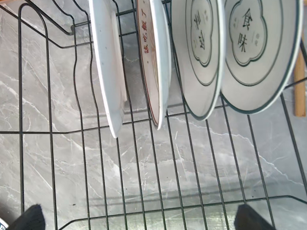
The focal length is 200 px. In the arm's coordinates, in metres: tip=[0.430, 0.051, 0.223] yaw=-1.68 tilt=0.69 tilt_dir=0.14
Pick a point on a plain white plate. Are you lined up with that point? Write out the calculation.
Plain white plate: pixel (108, 52)
Where the gripper would land if it went straight down: (168, 167)
Error right in the picture: about -0.040 m
Error up in the picture: about 0.104 m
Picture right, in the arm's axes = (cos(yaw), sin(yaw)) = (cos(-1.68), sin(-1.68)) = (-0.109, -0.994)
Picture up, in the arm's axes = (-sin(yaw), cos(yaw)) = (0.994, -0.109)
Move = error right * picture right + error up * picture up = -0.040 * (-0.109, -0.994) + 0.104 * (0.994, -0.109) = (0.108, 0.028) m
New position = tip + move = (0.430, 0.051) + (0.108, 0.028) = (0.538, 0.079) m
Distance to move = sqrt(0.108^2 + 0.028^2) = 0.112 m
Lined up (within 0.02 m)? 0.112 >= 0.02, so no
